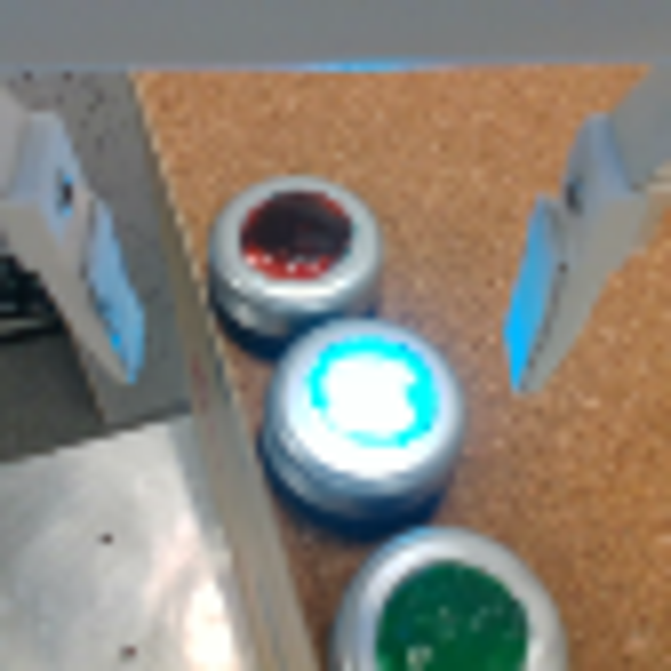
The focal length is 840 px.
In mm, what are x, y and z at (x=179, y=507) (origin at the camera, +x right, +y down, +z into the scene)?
(-159, 166, 819)

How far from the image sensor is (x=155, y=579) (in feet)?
2.560

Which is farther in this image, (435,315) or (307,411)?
(435,315)

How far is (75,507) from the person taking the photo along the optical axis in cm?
81.7

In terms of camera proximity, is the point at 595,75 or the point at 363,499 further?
the point at 595,75

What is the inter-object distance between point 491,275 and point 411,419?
0.354ft

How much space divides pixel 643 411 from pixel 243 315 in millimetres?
161

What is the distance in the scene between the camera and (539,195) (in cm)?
39.2

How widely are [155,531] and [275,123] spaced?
517 mm

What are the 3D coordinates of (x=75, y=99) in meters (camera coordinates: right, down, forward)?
(-0.363, -0.322, 1.149)

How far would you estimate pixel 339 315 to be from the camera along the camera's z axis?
1.048 ft

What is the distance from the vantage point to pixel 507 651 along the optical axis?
0.244 metres

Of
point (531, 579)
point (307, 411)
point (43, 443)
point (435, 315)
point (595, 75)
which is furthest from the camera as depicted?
point (43, 443)

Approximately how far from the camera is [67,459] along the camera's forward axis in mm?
844

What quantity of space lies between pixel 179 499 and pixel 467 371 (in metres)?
0.549

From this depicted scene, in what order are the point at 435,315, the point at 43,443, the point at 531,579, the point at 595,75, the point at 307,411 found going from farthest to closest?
the point at 43,443
the point at 595,75
the point at 435,315
the point at 307,411
the point at 531,579

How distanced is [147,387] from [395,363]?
1.290 meters

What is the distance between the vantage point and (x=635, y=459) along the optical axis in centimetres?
32.0

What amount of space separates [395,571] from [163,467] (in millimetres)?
616

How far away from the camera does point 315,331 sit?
305 mm

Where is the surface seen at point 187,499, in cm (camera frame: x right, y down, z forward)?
(-15.2, 15.9, 82.2)

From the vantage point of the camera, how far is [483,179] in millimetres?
395
